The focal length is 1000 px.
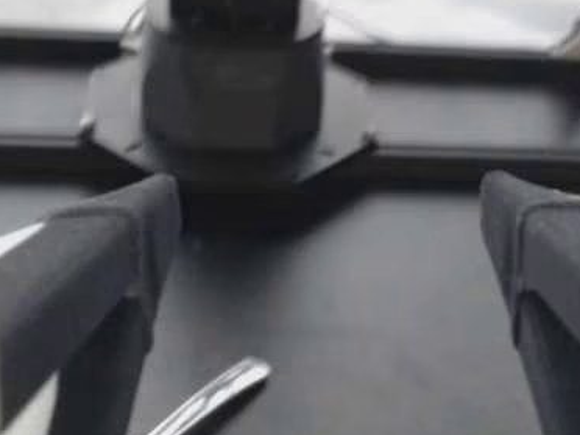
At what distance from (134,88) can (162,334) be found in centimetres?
21.9

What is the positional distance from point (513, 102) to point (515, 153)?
4.21 inches

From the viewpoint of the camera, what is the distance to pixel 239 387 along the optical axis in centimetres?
49.1

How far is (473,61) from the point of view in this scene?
0.79m

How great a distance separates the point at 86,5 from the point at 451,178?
1.240 feet

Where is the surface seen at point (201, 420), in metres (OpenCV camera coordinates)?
(-0.041, 0.095, 0.475)

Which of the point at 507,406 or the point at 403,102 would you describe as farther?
the point at 403,102

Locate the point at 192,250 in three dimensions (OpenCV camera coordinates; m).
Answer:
(-0.056, 0.019, 0.582)

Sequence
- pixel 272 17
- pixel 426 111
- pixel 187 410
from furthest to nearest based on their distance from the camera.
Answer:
pixel 426 111
pixel 272 17
pixel 187 410

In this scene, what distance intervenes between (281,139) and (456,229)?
0.405 ft

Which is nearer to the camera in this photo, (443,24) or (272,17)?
(272,17)

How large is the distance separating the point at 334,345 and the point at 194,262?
0.10 metres

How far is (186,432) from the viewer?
468 millimetres

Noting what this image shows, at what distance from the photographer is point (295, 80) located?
61.4cm

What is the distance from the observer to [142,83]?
0.63 m

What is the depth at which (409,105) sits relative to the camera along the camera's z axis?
0.74 meters

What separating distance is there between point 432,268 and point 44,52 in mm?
362

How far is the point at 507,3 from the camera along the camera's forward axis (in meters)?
0.89

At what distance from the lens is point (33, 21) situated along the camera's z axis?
32.76 inches

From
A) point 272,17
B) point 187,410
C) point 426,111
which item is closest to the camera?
point 187,410

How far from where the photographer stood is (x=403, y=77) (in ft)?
2.56

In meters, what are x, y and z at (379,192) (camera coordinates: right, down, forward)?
(0.058, -0.016, 0.644)

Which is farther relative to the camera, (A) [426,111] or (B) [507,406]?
(A) [426,111]
